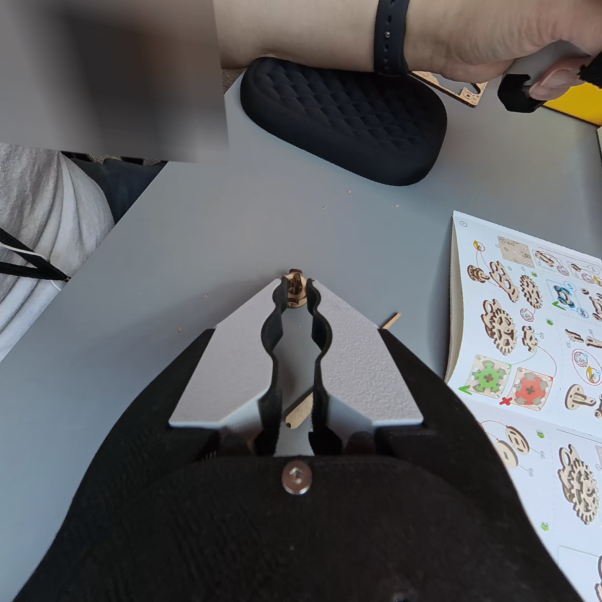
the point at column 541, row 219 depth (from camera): 23.1 cm
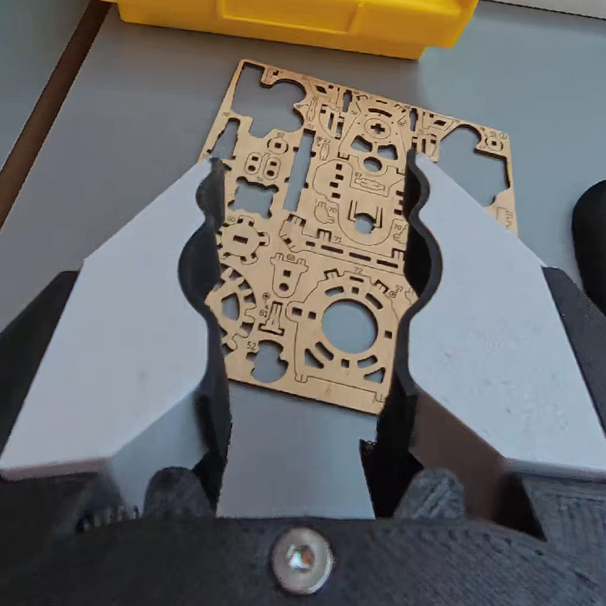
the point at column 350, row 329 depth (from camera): 22.3 cm
